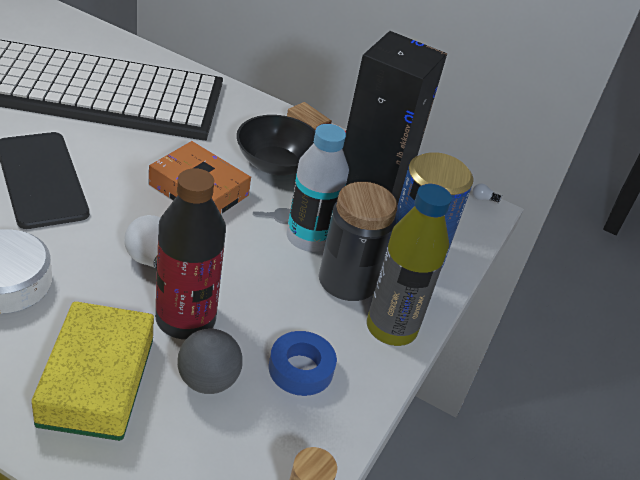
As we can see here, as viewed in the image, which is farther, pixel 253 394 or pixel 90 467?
pixel 253 394

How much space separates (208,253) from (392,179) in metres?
0.269

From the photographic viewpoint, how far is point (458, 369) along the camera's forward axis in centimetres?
173.2

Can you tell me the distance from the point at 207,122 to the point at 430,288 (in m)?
0.390

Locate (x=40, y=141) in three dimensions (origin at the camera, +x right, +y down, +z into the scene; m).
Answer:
(-0.317, -0.112, 0.946)

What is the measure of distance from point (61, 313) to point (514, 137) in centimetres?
85.5

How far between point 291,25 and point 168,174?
25.67 inches

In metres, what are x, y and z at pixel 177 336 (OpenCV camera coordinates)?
(-0.133, 0.090, 0.775)

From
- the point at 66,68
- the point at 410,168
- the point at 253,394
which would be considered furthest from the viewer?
the point at 66,68

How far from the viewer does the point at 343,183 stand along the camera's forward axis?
0.845 metres

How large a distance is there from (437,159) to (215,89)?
1.173ft

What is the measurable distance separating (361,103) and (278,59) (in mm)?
695

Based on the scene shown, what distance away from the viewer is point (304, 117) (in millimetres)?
1038

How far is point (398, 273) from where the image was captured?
2.473ft

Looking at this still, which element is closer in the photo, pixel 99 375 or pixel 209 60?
pixel 99 375

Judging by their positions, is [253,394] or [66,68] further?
[66,68]

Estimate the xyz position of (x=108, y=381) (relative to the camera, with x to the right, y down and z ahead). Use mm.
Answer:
(-174, 117, 686)

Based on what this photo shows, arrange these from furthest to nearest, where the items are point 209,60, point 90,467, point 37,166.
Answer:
point 209,60
point 37,166
point 90,467

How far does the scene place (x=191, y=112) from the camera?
101.9cm

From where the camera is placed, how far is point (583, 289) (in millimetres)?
2194

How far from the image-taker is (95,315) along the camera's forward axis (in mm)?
735

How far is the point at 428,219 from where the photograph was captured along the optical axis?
0.722 meters

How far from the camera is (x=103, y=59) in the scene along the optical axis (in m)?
1.075
